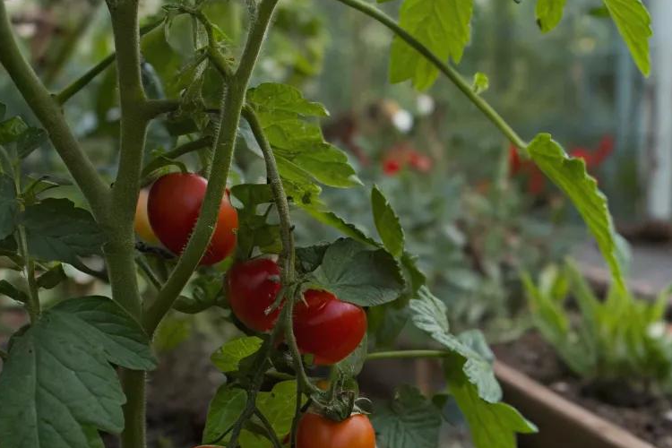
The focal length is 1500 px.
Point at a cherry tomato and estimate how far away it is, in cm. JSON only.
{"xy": [185, 211], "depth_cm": 44.8}
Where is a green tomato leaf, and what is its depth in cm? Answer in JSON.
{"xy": [435, 1], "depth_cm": 47.4}
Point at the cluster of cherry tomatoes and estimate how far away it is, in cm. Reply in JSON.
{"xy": [260, 314], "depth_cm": 44.9}
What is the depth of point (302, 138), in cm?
47.0
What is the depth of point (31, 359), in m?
0.408
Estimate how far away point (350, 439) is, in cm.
44.1
